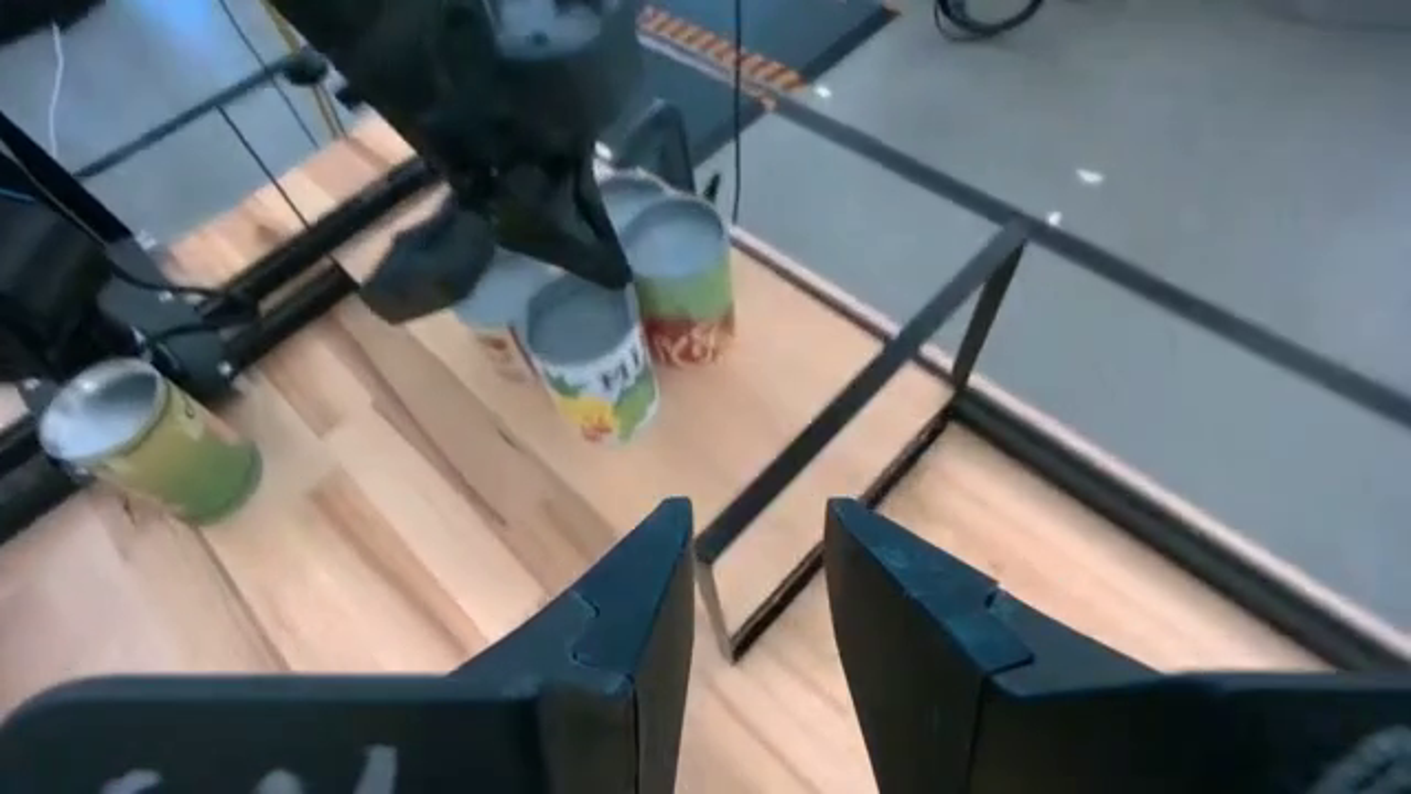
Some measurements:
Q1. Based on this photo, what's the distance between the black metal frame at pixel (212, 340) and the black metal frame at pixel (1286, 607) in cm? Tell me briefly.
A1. 70.7 cm

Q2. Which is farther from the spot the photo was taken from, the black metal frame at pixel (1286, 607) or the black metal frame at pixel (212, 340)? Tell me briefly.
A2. Looks like the black metal frame at pixel (212, 340).

